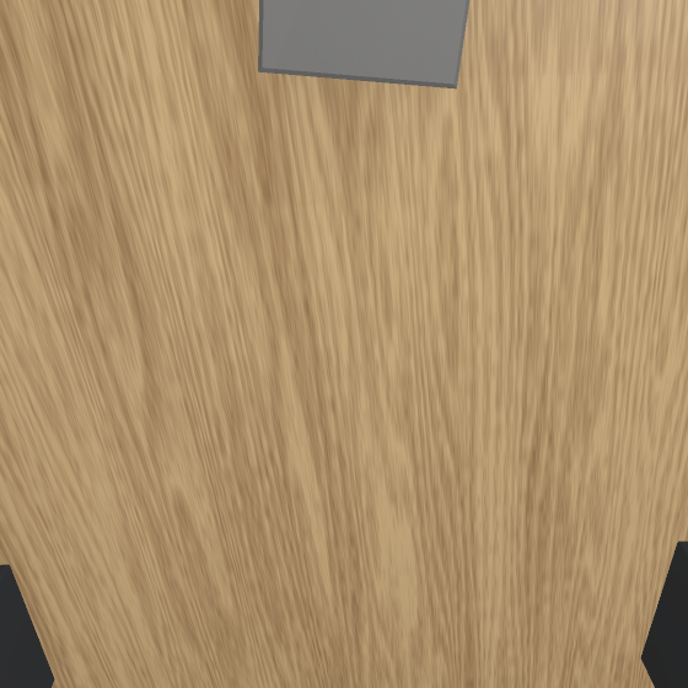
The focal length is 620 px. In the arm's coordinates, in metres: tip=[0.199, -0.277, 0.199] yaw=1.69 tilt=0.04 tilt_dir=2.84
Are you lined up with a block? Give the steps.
Block: at (364, 39)
Where the gripper would land: (331, 309)
Gap right in the image: about 0.009 m
Gap up in the image: about 0.069 m
Image right, in the arm's axes = (cos(yaw), sin(yaw)) = (cos(1.69), sin(1.69)) = (-0.119, 0.993)
Image up, in the arm's axes = (-sin(yaw), cos(yaw)) = (-0.993, -0.119)
Move = gap right * image right + gap up * image up = 0.009 * (-0.119, 0.993) + 0.069 * (-0.993, -0.119) = (-0.070, 0.001) m
New position = tip + move = (0.199, -0.277) + (-0.070, 0.001) = (0.129, -0.276) m
Length of the move = sqrt((-0.070)^2 + 0.001^2) = 0.070 m
Lined up (within 0.02 m)? 0.070 >= 0.02, so no
